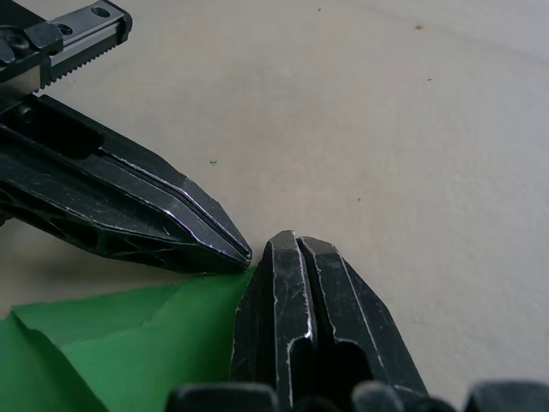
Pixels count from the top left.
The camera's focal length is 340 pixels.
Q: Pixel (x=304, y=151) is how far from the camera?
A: 13.0cm
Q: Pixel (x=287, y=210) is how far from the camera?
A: 11.6cm
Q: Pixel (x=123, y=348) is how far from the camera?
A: 8.6cm
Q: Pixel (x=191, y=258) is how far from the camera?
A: 9.8cm
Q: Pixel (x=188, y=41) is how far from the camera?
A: 17.5cm
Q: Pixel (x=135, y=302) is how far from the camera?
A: 9.4cm
